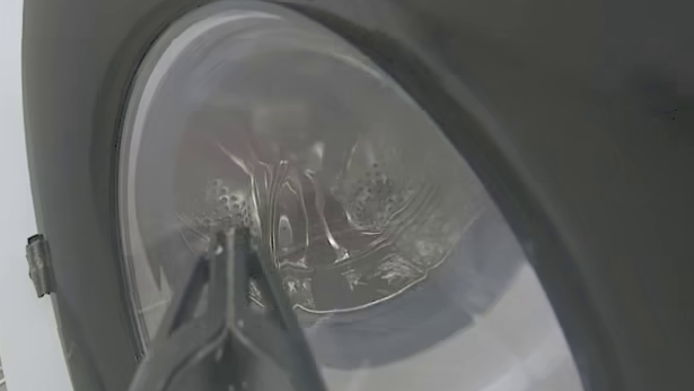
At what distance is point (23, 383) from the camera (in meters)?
0.446

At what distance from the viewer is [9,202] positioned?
0.392m

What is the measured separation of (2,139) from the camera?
14.84 inches

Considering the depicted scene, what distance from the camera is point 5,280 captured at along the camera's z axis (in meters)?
0.411
